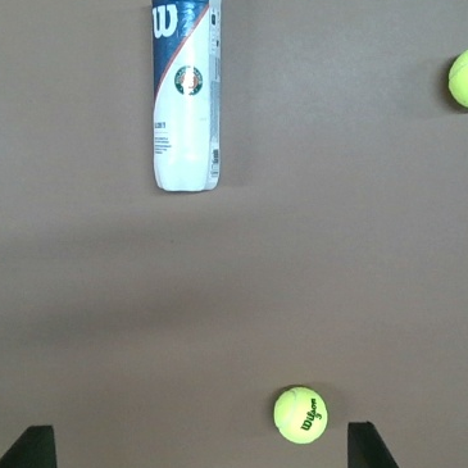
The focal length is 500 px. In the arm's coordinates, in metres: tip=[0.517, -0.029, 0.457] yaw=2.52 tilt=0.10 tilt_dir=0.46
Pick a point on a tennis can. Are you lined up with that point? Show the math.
Tennis can: pixel (186, 87)
Where the gripper would land: (239, 222)
Offset right in the picture ≈ -0.052 m
Offset up in the picture ≈ 0.153 m
Picture right, in the arm's axes = (cos(yaw), sin(yaw)) = (cos(2.52), sin(2.52)) = (-0.813, 0.582)
Picture up, in the arm's axes = (-sin(yaw), cos(yaw)) = (-0.582, -0.813)
Move = offset right · picture right + offset up · picture up = -0.052 · (-0.813, 0.582) + 0.153 · (-0.582, -0.813) = (-0.047, -0.155) m
Target = tip + move = (0.517, -0.029) + (-0.047, -0.155) = (0.470, -0.184) m
Length of the move = √((-0.047)² + (-0.155)²) = 0.162 m
Lined up (within 0.02 m)? 0.162 ≥ 0.02, so no
